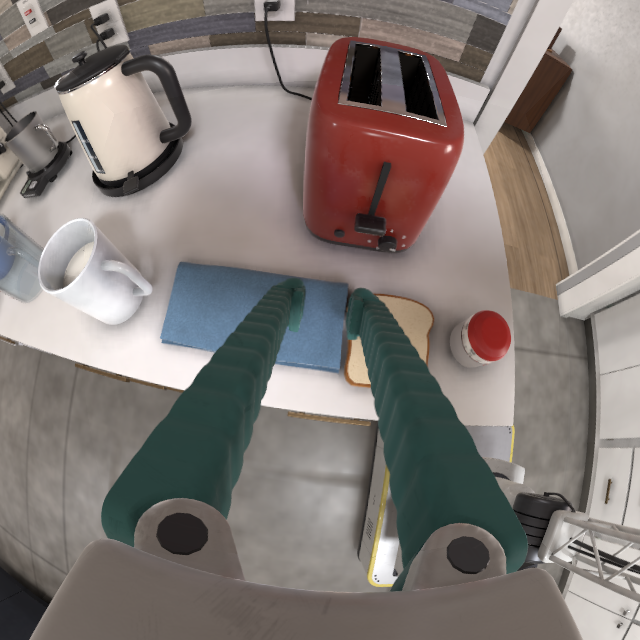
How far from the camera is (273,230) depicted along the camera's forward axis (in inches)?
15.69

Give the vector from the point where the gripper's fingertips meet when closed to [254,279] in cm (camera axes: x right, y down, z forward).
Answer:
(-8.6, -3.7, 6.2)

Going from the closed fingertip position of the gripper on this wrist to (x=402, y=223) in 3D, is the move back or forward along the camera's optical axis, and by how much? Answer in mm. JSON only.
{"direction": "forward", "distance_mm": 22}

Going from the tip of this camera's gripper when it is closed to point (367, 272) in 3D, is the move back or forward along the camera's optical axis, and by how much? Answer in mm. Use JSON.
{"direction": "forward", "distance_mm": 85}

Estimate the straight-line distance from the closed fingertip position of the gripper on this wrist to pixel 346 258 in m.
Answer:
0.116

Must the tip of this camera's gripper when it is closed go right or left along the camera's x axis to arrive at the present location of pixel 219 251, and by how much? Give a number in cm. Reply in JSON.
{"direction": "left", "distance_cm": 14.1}

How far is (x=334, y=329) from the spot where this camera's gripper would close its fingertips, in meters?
0.055

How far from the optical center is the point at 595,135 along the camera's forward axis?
1113 millimetres

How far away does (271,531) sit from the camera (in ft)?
3.423

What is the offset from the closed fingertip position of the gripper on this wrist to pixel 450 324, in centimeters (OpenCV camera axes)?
(16.5, 1.8, 7.1)

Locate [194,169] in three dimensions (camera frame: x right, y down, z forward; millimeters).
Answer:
(-206, -247, 428)

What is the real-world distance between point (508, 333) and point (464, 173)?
0.319 m

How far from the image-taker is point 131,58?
253 mm

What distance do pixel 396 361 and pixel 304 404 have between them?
0.695 ft

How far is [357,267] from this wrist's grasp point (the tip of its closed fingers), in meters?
0.111

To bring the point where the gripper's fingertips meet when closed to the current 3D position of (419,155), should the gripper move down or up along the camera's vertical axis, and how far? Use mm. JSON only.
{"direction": "up", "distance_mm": 133}

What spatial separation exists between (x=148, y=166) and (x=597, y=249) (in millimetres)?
2125

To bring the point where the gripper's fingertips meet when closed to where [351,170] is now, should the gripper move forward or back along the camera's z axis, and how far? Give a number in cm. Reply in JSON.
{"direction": "back", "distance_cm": 4.2}

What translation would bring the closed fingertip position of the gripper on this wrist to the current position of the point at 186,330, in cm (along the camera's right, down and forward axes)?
(-16.7, 2.5, 3.9)

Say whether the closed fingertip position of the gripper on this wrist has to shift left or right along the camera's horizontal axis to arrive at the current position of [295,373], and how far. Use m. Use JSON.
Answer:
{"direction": "left", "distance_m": 0.034}
